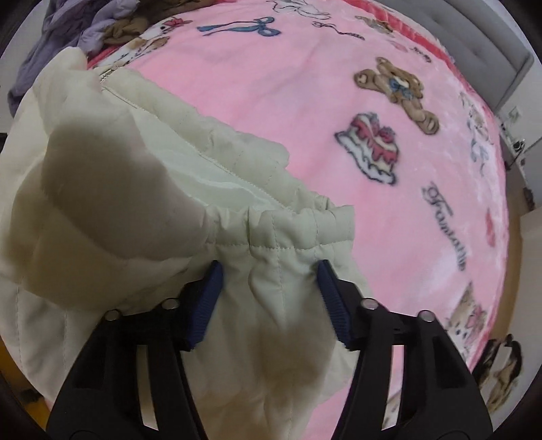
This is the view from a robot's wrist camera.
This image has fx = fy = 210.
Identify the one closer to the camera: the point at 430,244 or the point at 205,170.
the point at 205,170

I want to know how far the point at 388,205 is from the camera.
209 mm

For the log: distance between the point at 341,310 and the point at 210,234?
83 mm

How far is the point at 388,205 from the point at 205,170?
194 mm

